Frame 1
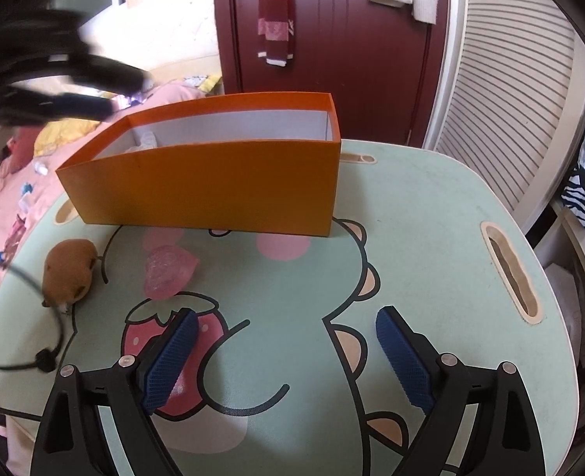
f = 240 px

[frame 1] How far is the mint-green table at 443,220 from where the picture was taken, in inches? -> I'd estimate 6.8 inches.
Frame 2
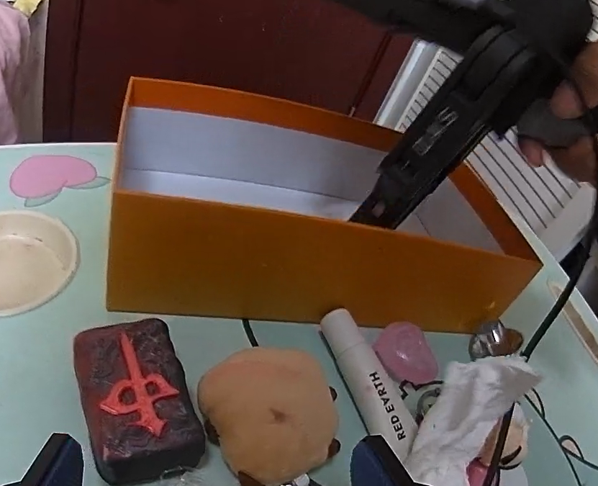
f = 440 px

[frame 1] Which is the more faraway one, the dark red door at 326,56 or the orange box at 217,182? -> the dark red door
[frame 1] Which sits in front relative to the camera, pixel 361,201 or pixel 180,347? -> Pixel 180,347 is closest.
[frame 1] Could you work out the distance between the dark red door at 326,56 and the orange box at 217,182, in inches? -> My estimate is 31.6 inches.
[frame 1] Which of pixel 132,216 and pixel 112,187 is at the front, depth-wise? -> It looks like pixel 112,187 is nearer.
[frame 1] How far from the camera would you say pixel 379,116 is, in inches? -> Pixel 379,116 sits about 31.3 inches away.
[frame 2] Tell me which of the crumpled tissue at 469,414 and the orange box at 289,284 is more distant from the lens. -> The farther one is the orange box.
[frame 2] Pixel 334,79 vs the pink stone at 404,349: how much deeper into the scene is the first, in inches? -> Around 31.8 inches, I think.
